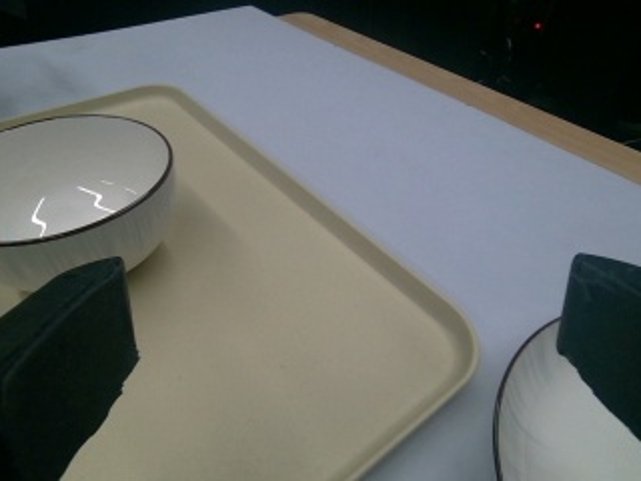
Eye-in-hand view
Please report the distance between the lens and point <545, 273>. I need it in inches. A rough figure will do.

11 in

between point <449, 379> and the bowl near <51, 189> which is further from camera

the bowl near <51, 189>

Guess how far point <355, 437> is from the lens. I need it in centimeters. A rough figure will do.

19 cm

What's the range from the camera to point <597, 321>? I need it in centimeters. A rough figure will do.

8 cm

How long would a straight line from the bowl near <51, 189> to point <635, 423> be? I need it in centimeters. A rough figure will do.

28 cm

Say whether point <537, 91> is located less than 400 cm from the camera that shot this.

yep

